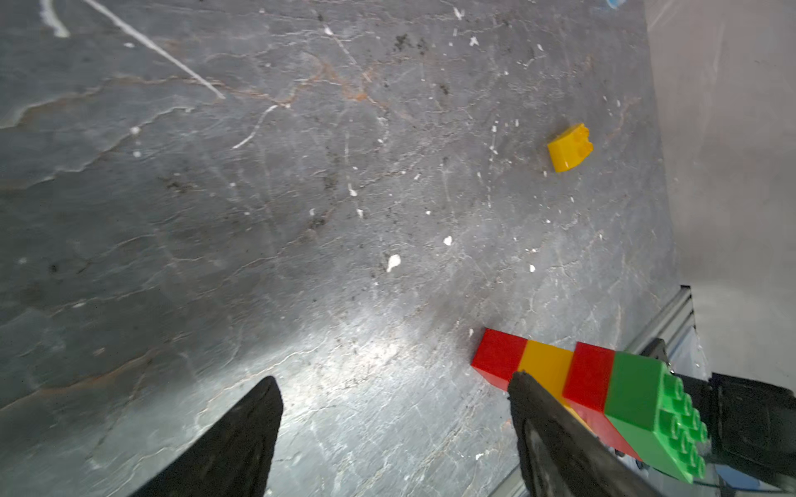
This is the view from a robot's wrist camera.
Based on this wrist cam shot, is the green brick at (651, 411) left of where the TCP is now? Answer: No.
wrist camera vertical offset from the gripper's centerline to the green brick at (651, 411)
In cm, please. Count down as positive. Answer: +3
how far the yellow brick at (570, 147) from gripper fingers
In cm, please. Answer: 30
